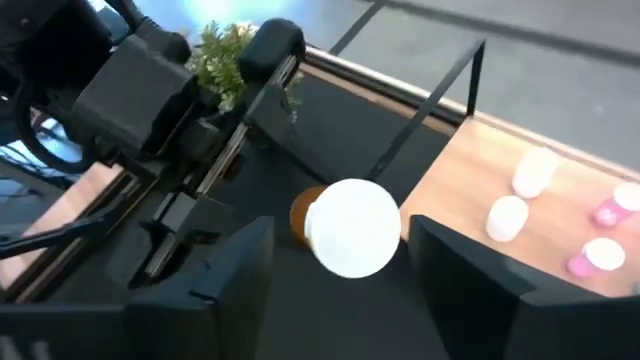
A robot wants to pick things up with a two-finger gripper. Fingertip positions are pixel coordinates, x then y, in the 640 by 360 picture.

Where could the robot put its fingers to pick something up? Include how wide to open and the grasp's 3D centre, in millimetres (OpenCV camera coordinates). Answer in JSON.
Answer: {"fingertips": [[480, 210], [531, 231]], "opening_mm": 52, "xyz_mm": [201, 44, 349]}

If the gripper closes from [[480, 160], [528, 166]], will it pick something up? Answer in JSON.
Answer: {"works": false, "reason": "finger_hits_object"}

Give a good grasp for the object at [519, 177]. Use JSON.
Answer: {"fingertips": [[508, 165], [561, 184]]}

